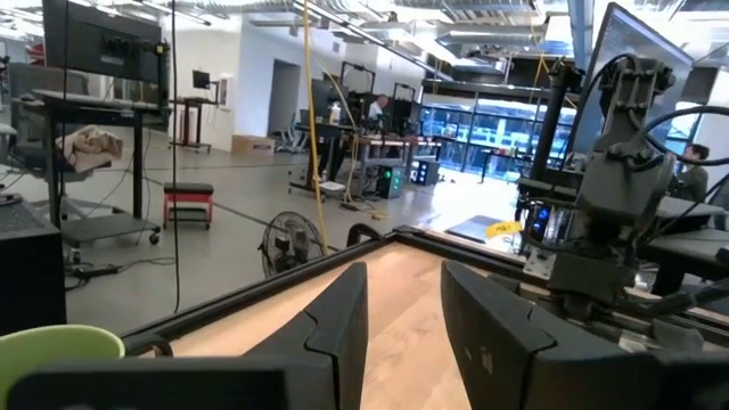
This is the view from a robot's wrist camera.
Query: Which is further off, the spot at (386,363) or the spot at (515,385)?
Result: Farther: the spot at (386,363)
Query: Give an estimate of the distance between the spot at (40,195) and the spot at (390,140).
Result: roughly 3.67 metres
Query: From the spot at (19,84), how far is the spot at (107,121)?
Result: That's roughly 0.51 metres.
